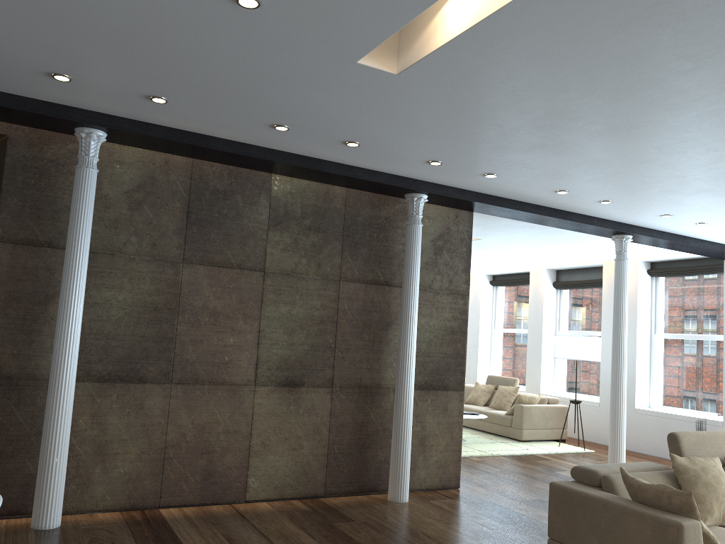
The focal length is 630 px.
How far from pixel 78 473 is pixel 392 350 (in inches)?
115

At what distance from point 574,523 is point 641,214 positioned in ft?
12.7

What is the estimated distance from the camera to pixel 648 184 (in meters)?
5.56

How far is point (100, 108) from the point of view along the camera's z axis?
14.9 feet

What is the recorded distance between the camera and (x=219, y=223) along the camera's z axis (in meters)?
5.44

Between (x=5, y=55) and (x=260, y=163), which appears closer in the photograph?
(x=5, y=55)

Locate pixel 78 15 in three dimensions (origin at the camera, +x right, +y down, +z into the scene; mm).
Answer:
(-1427, -1291, 3159)

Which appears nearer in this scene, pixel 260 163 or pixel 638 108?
pixel 638 108

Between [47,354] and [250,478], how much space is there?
196 centimetres

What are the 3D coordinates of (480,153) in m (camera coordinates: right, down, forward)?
(0.94, -0.94, 4.99)

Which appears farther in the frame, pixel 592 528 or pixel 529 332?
pixel 529 332

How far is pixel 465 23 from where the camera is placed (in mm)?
3060

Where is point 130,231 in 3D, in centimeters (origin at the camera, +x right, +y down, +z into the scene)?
(-188, -33, 508)

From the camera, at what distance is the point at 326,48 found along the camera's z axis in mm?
3343

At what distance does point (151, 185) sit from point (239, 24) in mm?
2392

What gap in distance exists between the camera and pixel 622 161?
4944 mm

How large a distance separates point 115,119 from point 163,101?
2.03 feet

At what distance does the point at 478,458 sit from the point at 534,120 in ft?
17.6

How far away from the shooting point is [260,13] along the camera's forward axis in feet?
9.92

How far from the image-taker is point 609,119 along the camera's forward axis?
408 cm

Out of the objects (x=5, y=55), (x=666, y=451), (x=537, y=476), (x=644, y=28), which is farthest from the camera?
(x=666, y=451)

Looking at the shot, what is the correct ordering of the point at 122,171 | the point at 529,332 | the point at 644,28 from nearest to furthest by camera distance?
the point at 644,28 → the point at 122,171 → the point at 529,332

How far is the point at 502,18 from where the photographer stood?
2914mm
